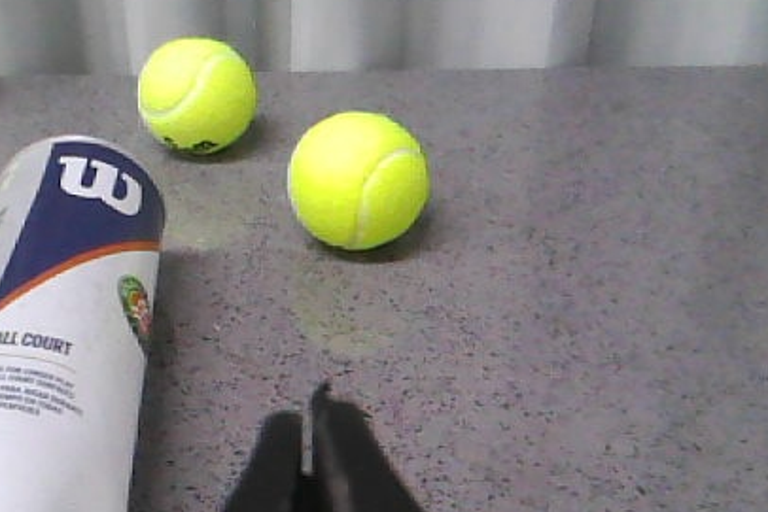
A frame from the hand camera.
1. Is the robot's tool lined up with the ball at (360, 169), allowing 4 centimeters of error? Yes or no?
no
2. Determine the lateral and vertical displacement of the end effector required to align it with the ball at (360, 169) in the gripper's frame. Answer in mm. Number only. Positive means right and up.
[24, -54]
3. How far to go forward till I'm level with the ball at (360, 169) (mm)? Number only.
304
